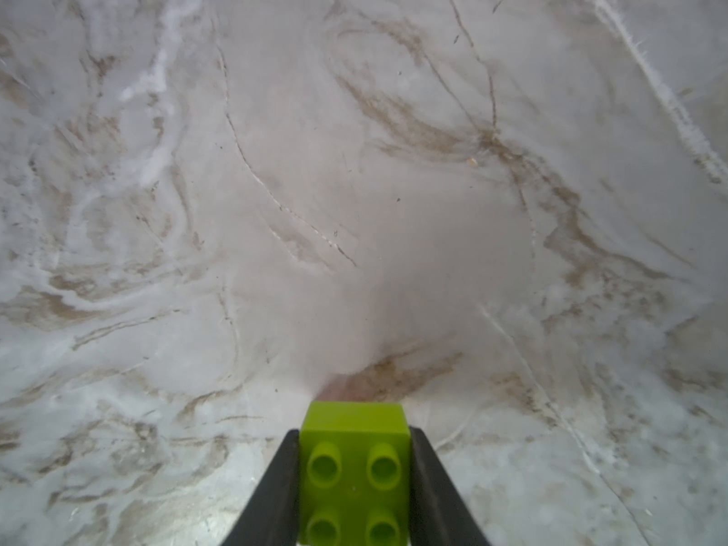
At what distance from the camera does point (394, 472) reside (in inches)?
3.18

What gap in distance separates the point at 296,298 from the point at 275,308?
0.036 feet

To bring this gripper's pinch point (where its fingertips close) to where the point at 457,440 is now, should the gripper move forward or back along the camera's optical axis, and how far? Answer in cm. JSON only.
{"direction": "forward", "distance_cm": 4.8}

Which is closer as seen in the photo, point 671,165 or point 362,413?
point 362,413

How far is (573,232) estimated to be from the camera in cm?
15.5

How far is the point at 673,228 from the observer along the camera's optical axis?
0.156m

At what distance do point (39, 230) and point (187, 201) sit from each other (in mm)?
76

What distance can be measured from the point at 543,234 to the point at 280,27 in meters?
0.172

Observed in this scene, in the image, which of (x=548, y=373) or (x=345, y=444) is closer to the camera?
(x=345, y=444)

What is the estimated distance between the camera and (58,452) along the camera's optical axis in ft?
0.456

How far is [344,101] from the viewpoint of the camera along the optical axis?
16.0 centimetres

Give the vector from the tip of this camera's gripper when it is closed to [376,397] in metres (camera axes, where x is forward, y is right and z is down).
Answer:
(0.049, 0.008, 0.004)

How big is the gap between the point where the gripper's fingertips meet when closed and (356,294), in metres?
0.068

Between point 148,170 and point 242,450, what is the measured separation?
138 millimetres

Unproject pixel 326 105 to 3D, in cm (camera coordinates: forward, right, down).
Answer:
(16.0, -2.0, -8.2)

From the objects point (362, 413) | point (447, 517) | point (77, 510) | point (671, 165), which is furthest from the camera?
point (671, 165)

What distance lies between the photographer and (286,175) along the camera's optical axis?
6.12 inches

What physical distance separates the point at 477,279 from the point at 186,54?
18.9cm

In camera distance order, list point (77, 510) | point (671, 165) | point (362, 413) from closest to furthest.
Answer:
point (362, 413) → point (77, 510) → point (671, 165)

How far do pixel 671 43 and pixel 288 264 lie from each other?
0.752 ft

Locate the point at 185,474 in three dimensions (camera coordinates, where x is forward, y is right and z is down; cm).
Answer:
(13.9, -8.3, 8.7)

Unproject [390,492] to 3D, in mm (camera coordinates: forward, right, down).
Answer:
(81, 7, 54)

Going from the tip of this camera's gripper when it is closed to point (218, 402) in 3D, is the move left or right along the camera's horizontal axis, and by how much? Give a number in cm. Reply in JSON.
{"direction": "left", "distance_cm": 6.7}

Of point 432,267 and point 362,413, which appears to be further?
point 432,267

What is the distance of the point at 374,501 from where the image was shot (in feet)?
0.263

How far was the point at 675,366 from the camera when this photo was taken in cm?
14.9

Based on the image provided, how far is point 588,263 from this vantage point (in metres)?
0.154
